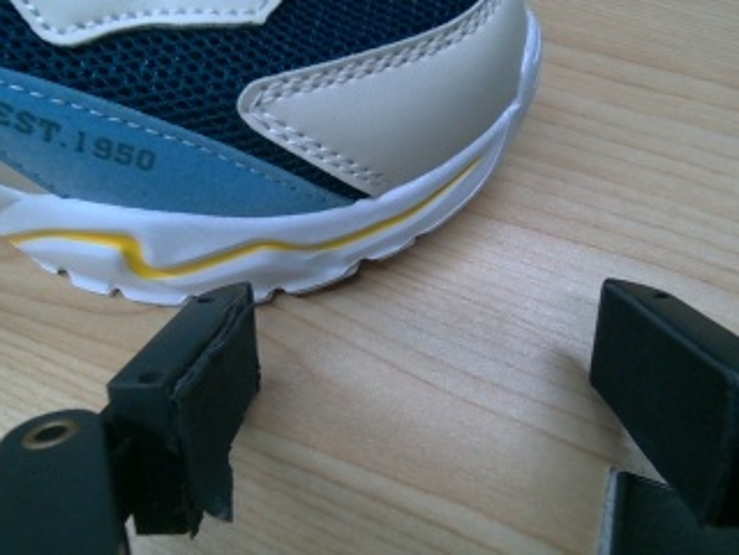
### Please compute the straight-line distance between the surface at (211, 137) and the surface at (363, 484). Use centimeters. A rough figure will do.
That's roughly 7 centimeters.

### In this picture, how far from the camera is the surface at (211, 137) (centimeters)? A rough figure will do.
Depth: 9 centimeters.

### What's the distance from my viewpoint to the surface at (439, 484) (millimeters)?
Estimated at 95 millimeters.

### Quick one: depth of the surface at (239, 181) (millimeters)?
92 millimeters, roughly.

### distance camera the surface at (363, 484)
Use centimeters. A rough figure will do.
Around 10 centimeters.

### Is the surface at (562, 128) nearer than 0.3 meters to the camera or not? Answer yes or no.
Yes.

